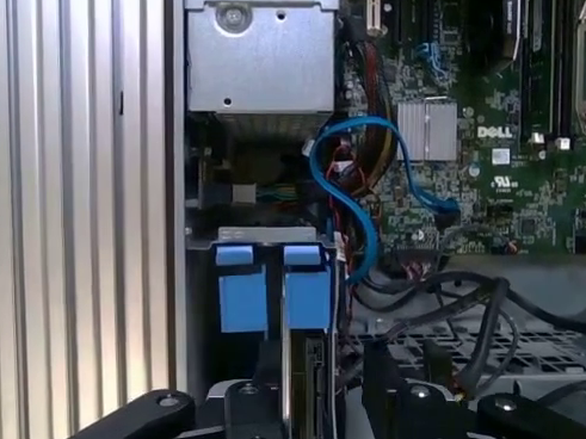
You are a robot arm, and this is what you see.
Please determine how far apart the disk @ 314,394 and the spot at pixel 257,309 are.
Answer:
0.051 m
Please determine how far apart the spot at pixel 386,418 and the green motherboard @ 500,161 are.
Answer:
0.289 m
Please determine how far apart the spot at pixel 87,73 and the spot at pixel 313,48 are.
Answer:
0.228 m
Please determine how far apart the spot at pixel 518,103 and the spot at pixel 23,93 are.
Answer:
0.375 m
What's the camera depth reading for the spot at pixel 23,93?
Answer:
0.351 m
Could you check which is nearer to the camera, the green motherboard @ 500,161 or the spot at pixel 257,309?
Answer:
The spot at pixel 257,309
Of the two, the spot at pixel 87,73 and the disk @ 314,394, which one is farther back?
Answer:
The spot at pixel 87,73
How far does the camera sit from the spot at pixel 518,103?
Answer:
0.357 m
